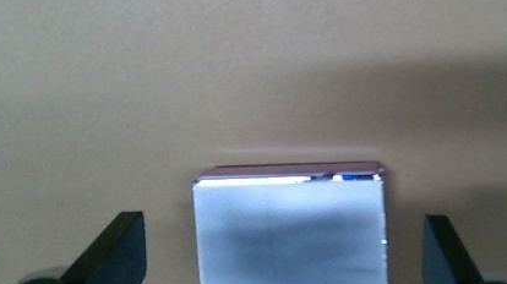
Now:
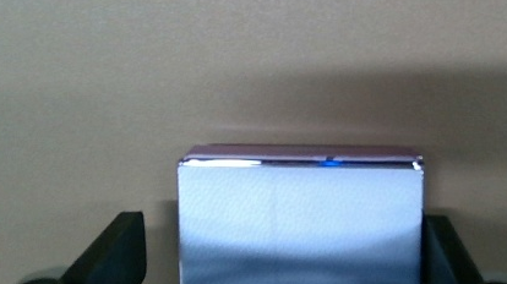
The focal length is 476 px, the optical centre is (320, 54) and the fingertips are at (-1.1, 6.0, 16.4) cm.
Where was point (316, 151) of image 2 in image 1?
[303, 168]
